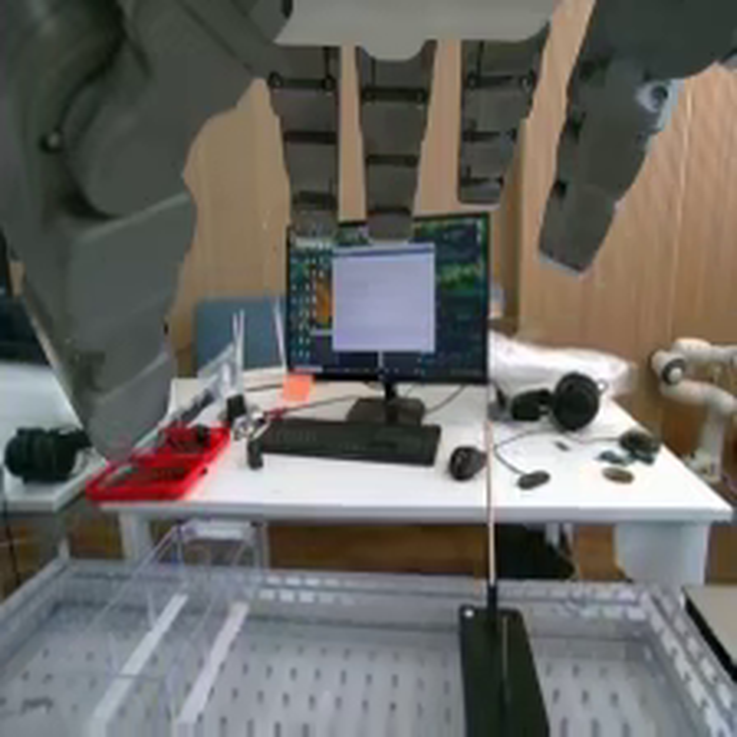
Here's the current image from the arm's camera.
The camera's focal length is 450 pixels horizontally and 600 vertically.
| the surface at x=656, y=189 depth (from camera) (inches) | 98.5 |
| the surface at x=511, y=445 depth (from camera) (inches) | 41.1 |
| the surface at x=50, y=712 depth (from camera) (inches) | 16.6 |
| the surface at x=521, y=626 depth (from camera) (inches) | 18.5 |
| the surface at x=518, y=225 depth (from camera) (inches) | 103.6 |
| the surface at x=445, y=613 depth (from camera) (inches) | 19.6 |
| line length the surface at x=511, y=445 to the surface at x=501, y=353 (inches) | 8.5 |
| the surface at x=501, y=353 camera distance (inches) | 46.5 |
